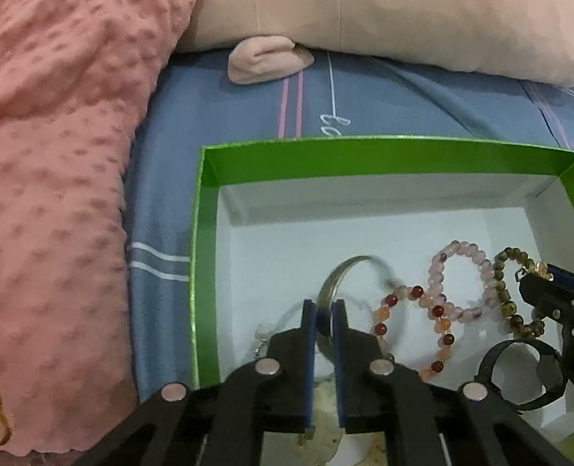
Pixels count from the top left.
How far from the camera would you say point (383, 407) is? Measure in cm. Approx. 6.4 cm
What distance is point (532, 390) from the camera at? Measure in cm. Approx. 14.4 cm
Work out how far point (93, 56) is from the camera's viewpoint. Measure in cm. Approx. 16.0 cm
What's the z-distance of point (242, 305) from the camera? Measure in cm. Approx. 18.4 cm
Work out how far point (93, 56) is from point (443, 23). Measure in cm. Approx. 30.4 cm
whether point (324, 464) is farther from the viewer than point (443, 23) No
